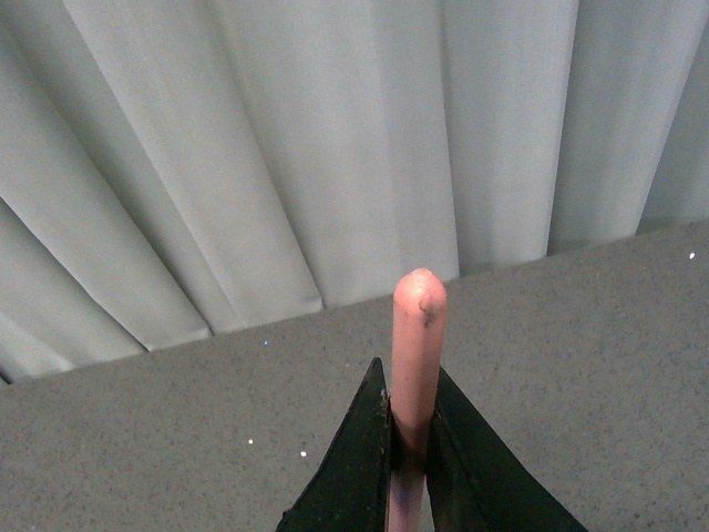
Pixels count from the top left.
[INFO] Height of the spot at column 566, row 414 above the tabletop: 0.00 m
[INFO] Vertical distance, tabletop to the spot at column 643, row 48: 0.21 m
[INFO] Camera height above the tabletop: 0.40 m
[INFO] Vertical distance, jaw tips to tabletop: 0.31 m
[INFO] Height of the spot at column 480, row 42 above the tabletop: 0.25 m
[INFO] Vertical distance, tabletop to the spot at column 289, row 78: 0.26 m
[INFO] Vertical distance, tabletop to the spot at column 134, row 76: 0.31 m
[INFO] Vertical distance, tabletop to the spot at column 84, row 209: 0.21 m
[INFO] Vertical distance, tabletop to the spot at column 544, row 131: 0.17 m
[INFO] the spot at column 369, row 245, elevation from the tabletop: 0.08 m
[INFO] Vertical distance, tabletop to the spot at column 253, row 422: 0.00 m
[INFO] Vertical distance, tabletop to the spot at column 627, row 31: 0.23 m
